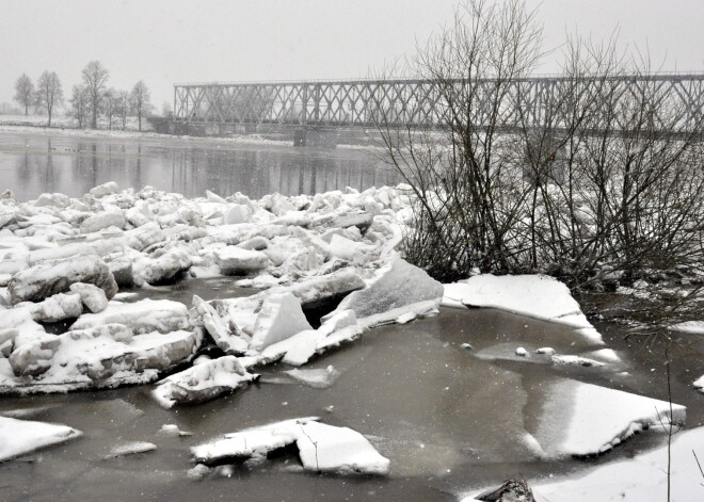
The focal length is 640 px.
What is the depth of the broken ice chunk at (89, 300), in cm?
533.6
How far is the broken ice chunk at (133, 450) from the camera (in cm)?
358.0
